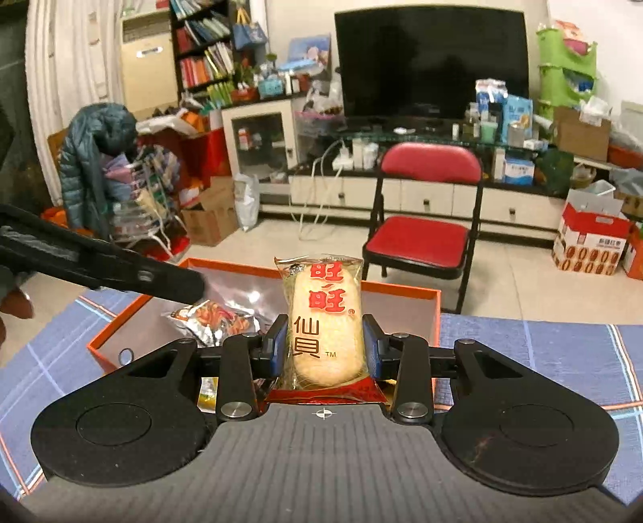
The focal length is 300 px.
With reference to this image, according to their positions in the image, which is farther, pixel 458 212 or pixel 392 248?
pixel 458 212

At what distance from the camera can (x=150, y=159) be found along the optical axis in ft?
4.142

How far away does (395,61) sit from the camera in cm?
133.5

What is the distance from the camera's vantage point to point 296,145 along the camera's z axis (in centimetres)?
156.1

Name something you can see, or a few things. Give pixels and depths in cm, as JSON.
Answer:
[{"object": "orange box", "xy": [402, 288], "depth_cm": 26.0}, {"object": "rice cracker packet", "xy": [324, 322], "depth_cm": 13.3}]

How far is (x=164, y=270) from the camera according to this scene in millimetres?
125

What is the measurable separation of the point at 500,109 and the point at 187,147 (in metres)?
1.709

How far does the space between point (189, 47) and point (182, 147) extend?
94.6 cm

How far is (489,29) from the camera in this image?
3.364ft

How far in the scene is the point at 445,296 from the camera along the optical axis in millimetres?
1036

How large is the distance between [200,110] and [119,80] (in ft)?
3.041

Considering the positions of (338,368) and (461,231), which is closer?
(338,368)

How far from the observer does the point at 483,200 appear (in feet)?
4.011

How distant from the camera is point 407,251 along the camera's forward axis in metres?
0.792

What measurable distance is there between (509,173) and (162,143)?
70.01 inches

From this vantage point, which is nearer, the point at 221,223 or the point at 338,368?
the point at 338,368

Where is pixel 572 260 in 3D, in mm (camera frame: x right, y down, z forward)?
(1074, 40, 1000)

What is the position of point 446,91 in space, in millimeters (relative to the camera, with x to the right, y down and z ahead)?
(607, -828, 1312)
